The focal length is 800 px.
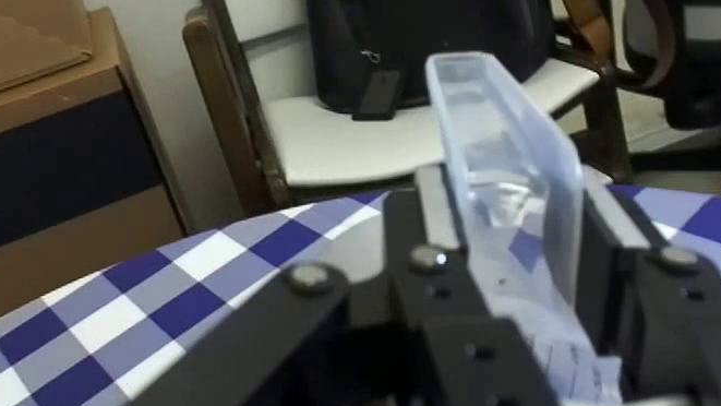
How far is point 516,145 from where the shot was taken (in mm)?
173

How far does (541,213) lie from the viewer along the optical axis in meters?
0.162

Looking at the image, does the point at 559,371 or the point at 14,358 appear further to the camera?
the point at 14,358

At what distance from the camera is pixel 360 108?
1238 mm

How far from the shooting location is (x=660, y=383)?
0.118 m

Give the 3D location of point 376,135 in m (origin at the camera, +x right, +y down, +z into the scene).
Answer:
(0.024, -0.100, 1.172)

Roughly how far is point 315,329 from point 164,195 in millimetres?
1086

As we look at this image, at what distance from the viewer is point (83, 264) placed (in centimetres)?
116.8

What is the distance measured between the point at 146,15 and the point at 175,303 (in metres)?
0.904

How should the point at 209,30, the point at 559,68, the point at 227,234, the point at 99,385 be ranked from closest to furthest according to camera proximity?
the point at 99,385 < the point at 227,234 < the point at 209,30 < the point at 559,68

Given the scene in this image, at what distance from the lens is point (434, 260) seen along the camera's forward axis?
0.127 meters

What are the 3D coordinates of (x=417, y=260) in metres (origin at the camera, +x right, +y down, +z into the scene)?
(0.009, 0.009, 0.128)

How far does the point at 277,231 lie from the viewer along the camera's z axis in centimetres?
64.2

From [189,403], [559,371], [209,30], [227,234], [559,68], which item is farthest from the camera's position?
[559,68]

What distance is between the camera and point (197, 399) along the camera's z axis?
0.315 ft

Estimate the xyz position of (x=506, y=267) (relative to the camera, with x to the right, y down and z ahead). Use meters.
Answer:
(0.028, 0.012, 0.157)

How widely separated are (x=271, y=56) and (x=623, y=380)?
136.2cm

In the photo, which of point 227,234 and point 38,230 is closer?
point 227,234

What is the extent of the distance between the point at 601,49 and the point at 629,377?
118.4cm

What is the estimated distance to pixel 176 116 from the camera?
1.444m

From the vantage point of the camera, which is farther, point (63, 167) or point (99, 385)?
point (63, 167)

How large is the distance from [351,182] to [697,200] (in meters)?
0.601

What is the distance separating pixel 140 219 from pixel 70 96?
0.204m
